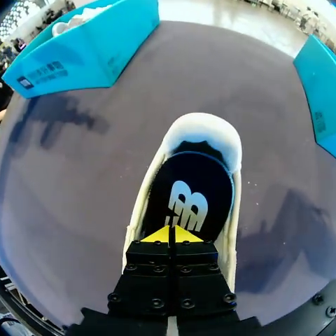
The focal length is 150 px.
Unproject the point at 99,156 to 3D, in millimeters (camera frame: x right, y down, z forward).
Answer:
(-100, -16, 197)

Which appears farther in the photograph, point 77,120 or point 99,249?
point 77,120

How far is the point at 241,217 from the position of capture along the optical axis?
0.168m

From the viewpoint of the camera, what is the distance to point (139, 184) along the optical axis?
0.185 metres

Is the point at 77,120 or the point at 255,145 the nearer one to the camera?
the point at 255,145

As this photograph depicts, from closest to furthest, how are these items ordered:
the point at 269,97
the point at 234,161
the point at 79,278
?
the point at 234,161 < the point at 79,278 < the point at 269,97

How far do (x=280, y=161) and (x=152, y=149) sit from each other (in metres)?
0.194

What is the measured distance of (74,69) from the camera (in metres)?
0.172

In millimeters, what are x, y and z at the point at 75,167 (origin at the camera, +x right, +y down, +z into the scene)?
(-144, -1, 197)

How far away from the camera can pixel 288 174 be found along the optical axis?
0.569 feet

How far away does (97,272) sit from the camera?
0.163 m

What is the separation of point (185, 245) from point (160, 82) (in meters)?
0.236

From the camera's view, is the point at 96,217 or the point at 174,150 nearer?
the point at 174,150

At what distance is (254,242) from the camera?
0.159m

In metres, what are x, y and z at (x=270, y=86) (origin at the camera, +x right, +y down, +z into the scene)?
(0.202, -0.166, 0.208)

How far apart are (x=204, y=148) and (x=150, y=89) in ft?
0.592

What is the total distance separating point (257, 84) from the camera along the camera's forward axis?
20.9cm

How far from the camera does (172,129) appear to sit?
3.32 inches

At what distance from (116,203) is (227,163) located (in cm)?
15.1

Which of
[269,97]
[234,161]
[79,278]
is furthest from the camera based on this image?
[269,97]

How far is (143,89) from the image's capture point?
21.6 cm

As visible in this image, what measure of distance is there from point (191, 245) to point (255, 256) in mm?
156
